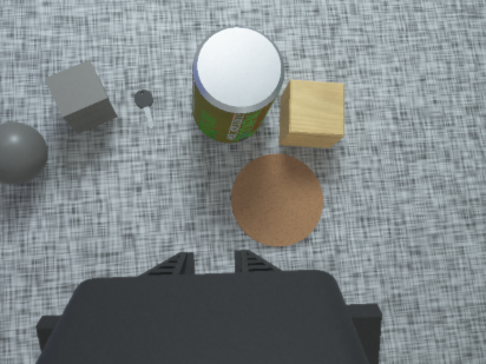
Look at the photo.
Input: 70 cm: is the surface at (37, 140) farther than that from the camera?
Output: No.
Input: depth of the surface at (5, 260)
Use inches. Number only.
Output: 16.6
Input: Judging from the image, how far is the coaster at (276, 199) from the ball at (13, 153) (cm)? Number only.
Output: 24.2
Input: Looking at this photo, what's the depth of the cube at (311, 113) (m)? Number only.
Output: 0.422
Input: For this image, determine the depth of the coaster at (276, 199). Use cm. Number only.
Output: 45.5
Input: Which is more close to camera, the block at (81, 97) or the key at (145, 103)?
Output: block
